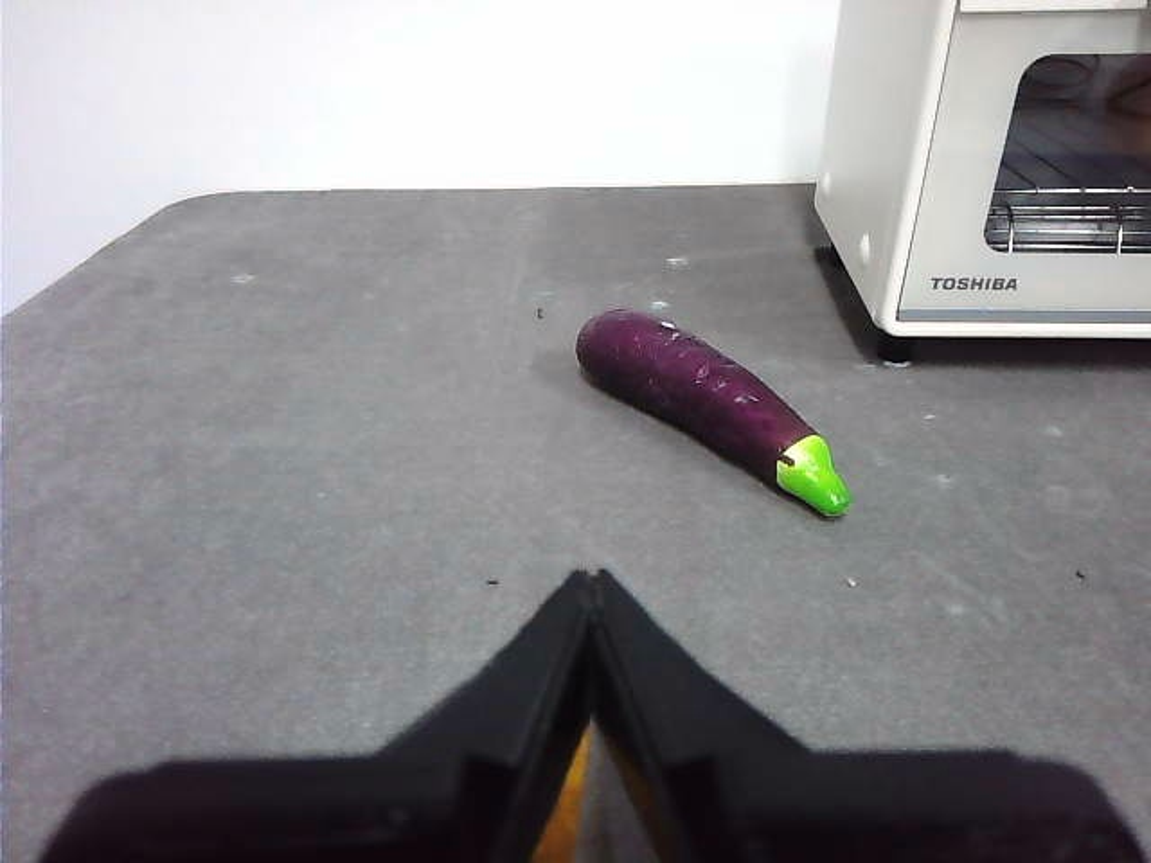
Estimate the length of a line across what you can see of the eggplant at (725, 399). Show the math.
True span ≈ 4.0 cm
Edge pixels: (700, 443), (744, 366)
Apparent span = √((744 - 700)² + (443 - 366)²) = 89 px
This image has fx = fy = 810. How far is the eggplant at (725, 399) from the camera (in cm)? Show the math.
Distance = focal length × true span / apparent span = 810 × 4.0 / 89 = 36.4 cm
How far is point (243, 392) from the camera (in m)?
0.427
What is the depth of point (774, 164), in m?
0.730
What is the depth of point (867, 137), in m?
0.442
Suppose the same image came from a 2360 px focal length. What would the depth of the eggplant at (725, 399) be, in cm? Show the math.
Distance = focal length × true span / apparent span = 2360 × 4.0 / 89 = 106.1 cm
